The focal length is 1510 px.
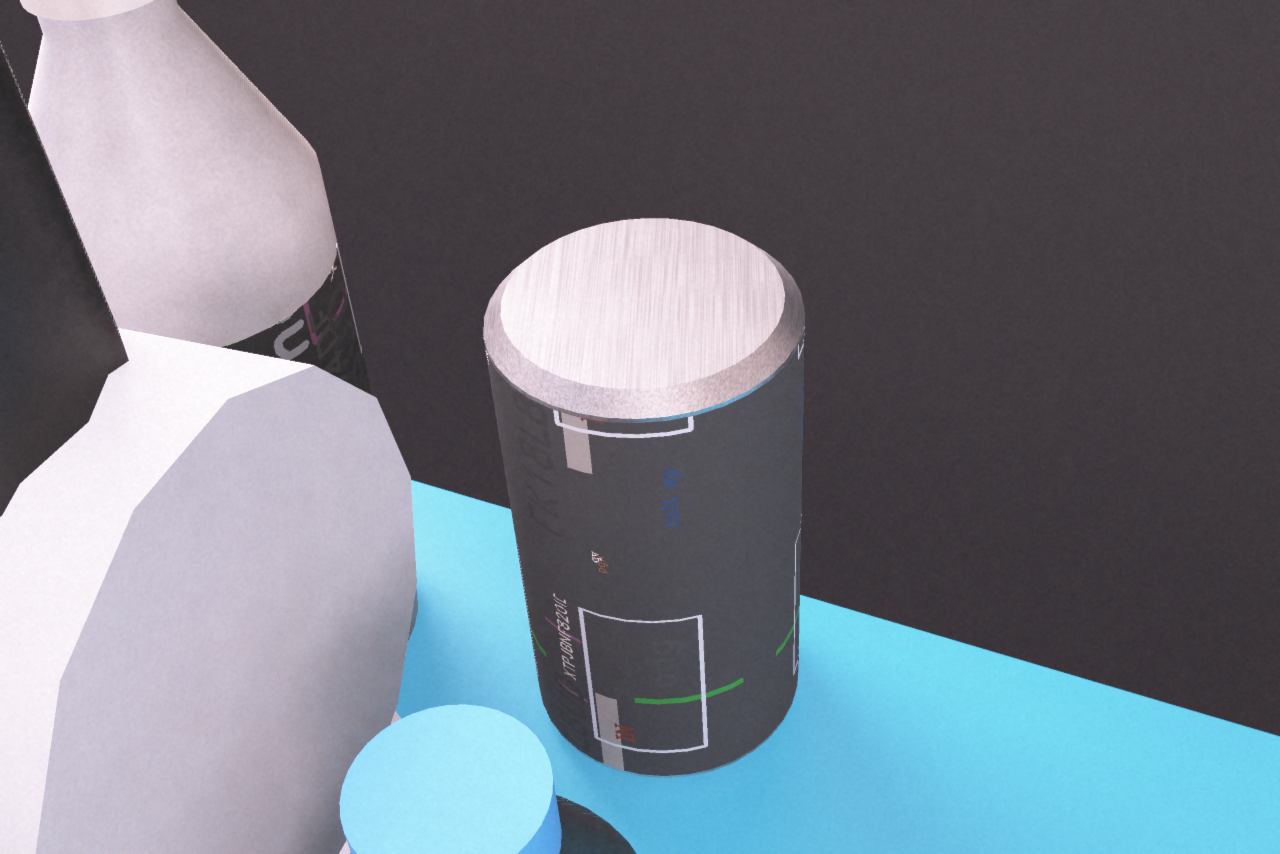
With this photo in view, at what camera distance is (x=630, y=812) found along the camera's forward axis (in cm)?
35.9

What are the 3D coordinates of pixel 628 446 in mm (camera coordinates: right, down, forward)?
(-2, 4, 291)

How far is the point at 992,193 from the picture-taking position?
70.6 centimetres

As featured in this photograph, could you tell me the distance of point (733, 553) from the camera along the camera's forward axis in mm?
317

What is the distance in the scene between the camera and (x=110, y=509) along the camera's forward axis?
0.200 metres

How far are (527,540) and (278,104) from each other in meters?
0.609

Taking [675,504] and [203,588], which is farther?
[675,504]

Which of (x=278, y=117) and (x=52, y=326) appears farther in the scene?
(x=278, y=117)

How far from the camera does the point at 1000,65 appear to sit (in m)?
0.664

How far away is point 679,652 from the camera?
0.331 meters

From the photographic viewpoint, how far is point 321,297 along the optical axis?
327 millimetres

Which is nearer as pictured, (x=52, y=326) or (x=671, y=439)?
(x=52, y=326)

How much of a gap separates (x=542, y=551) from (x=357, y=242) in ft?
2.052

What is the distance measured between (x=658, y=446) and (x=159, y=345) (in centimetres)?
9.6

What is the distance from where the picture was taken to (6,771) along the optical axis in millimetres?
194

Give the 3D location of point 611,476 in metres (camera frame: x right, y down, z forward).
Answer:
(-0.006, 0.010, 0.297)

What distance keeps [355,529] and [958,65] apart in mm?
487
